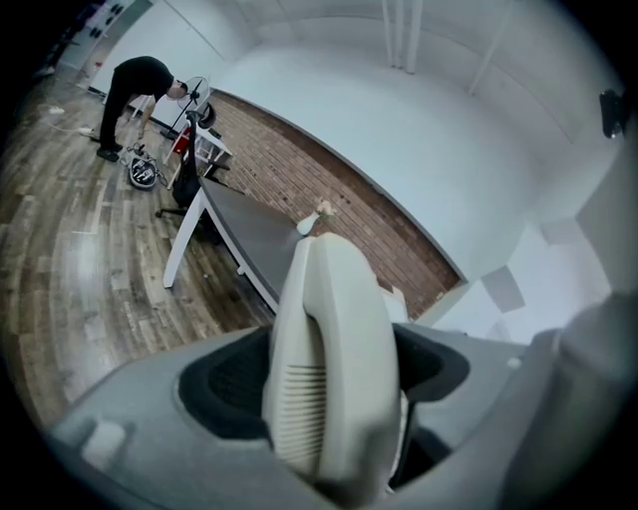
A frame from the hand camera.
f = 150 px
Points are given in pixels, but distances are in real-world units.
Operator: What's the length of the vector from the spot at pixel (x=414, y=231) to the spot at pixel (x=194, y=158)?
Robot: It comes to 1745 millimeters.
Operator: From where this photo was taken, how far away is the spot at pixel (x=194, y=158)?
Robot: Approximately 806 millimeters.
Operator: What depth does the camera see the spot at pixel (x=336, y=195) at?
Robot: Roughly 1174 millimeters.
Operator: Give me the range from the camera to the spot at pixel (x=414, y=231).
Robot: Maybe 1019 millimeters.
